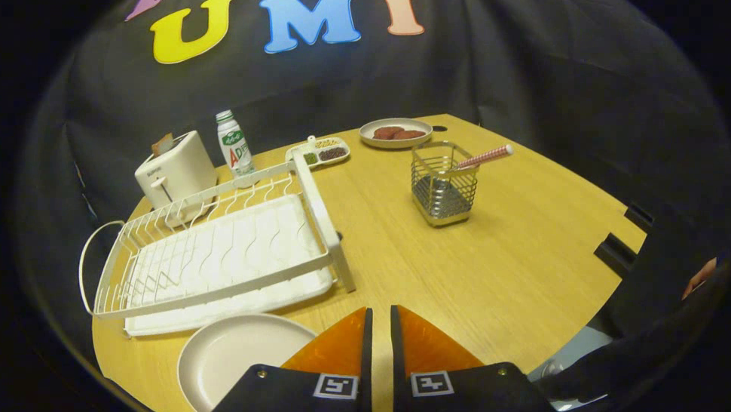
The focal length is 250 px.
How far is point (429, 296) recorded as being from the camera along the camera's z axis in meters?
0.23

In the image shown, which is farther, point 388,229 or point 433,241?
point 388,229

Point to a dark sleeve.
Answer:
[723, 257]

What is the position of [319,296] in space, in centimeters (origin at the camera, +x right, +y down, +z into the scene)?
(-5.3, 11.5, 25.6)

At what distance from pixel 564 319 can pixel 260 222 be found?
44.4 centimetres

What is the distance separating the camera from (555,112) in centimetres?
64.8

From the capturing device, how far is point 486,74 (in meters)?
0.84

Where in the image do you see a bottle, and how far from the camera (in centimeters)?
(234,143), 44.0 centimeters

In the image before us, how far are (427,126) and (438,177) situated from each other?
1.430ft

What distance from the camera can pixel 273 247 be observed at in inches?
12.95

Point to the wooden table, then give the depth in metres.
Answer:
[496,265], 0.250 metres

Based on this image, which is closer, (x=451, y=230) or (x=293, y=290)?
(x=293, y=290)

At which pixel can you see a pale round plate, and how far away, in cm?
(232, 358), 17.2 cm

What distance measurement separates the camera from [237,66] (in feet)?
1.96

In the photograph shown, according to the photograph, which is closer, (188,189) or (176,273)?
(176,273)

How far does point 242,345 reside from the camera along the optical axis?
18.6 cm

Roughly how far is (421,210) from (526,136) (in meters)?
0.83

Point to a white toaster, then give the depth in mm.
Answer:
(175, 171), 352 mm

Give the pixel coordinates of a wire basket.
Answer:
(445,185)

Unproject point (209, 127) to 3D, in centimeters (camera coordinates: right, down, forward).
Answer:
(-52.5, -30.1, 66.5)

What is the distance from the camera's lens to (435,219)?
316 millimetres

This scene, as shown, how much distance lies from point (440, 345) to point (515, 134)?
1.08 m

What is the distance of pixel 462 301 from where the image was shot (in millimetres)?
219
